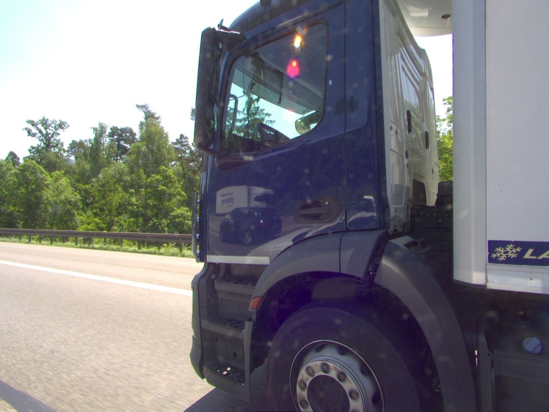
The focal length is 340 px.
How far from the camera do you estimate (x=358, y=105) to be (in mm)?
1879

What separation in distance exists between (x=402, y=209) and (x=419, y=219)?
250 millimetres

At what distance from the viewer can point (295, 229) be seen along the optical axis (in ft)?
6.81

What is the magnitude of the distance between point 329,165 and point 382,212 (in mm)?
406

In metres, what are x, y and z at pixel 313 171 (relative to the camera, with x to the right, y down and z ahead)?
(0.24, -0.19, 2.01)

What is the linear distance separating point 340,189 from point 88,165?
6066 centimetres

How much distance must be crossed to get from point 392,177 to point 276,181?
28.6 inches

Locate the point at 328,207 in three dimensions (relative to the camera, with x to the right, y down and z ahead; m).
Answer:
(0.33, 0.01, 2.00)

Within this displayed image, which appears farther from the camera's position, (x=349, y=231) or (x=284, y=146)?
(x=284, y=146)

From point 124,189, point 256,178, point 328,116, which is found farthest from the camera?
point 124,189

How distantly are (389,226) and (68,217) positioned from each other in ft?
140

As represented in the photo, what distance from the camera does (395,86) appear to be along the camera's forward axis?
1732mm

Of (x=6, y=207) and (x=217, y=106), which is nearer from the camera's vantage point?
(x=217, y=106)

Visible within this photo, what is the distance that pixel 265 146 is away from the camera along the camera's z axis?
260 cm

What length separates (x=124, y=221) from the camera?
37494 millimetres

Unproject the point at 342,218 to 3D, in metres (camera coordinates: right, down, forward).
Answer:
(0.39, 0.07, 1.91)

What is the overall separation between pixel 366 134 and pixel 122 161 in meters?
58.2

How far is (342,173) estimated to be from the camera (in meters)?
1.94

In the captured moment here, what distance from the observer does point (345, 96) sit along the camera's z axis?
1.93 m

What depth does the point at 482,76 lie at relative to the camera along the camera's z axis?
4.84 ft

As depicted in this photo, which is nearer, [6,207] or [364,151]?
[364,151]

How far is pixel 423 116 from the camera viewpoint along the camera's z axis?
219cm

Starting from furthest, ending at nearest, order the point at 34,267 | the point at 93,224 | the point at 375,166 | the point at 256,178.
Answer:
the point at 93,224 → the point at 34,267 → the point at 256,178 → the point at 375,166
